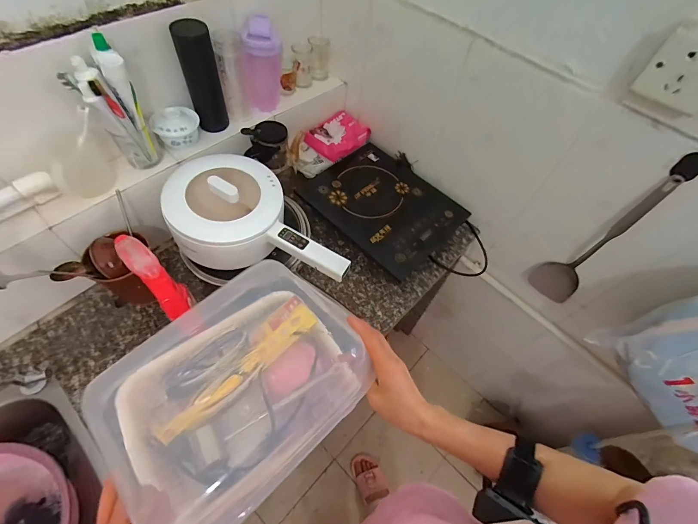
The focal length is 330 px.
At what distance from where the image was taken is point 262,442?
53.0cm

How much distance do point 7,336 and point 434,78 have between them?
1024mm

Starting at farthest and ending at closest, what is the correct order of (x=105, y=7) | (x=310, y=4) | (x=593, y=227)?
(x=310, y=4), (x=593, y=227), (x=105, y=7)

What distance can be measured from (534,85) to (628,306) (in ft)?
2.031

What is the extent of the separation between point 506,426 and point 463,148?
102.4cm

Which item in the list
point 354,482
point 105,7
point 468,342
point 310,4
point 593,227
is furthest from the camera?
point 468,342

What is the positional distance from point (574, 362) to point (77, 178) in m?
1.368

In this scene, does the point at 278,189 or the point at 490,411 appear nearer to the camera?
the point at 278,189

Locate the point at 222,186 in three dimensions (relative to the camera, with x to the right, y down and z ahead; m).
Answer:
(-0.238, -0.142, 0.626)

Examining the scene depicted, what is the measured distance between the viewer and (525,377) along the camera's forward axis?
1.260m

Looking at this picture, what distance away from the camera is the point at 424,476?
4.277 feet

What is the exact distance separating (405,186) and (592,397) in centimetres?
92.3

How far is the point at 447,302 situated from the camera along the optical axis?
1.368 metres

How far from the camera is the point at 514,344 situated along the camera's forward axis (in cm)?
121.2

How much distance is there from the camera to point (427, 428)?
0.419 meters

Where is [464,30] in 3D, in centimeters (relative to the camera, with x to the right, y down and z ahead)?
(22.0, -43.9, 63.1)

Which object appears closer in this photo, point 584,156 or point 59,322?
point 584,156

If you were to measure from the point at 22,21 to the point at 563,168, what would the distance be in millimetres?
928

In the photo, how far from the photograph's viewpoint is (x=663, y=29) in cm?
42.6

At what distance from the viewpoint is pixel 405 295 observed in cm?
77.2

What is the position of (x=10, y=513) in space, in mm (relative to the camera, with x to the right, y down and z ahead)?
(-609, 452, 598)

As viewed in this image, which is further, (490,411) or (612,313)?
(490,411)

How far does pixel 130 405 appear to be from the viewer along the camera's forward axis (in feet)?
1.714
